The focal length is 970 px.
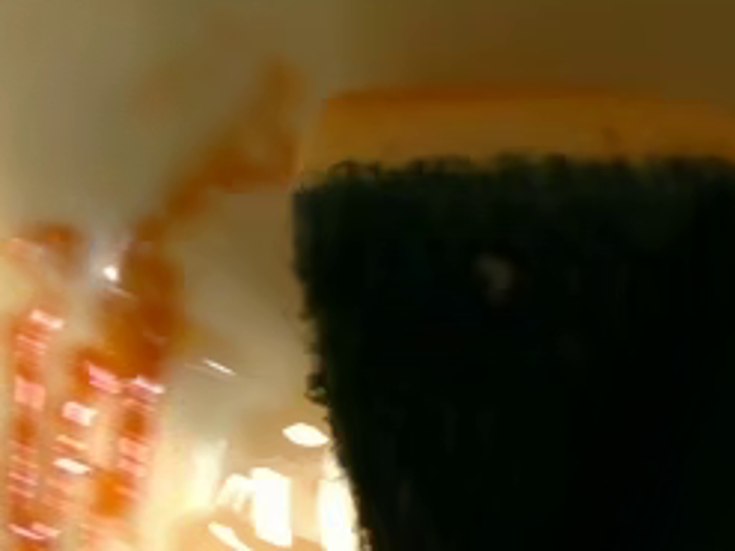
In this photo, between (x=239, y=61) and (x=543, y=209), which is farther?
(x=239, y=61)

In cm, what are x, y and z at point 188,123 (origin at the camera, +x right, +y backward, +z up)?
(-1.6, -9.5, 1.4)

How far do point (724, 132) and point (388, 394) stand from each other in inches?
1.84

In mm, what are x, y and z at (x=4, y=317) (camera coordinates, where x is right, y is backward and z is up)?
(-35, -103, -4)

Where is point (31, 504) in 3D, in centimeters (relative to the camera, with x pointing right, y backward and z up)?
(-3.5, -11.1, -2.5)

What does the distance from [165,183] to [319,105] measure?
0.016m

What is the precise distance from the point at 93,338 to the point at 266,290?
18 mm

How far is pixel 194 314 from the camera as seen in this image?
0.102 m

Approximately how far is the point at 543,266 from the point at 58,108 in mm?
51

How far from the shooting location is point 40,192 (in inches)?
3.89

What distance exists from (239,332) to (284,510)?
0.021m

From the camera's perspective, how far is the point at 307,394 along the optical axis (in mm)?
103

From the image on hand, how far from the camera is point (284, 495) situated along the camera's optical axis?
0.108 m

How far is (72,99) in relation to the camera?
9.6 centimetres

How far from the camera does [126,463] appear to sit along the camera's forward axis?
10.8 cm

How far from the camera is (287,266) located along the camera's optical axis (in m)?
0.098

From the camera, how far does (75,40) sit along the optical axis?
9.4 centimetres

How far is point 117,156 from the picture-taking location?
0.097m

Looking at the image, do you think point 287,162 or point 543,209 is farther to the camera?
point 287,162

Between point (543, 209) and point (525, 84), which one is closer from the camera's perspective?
point (543, 209)
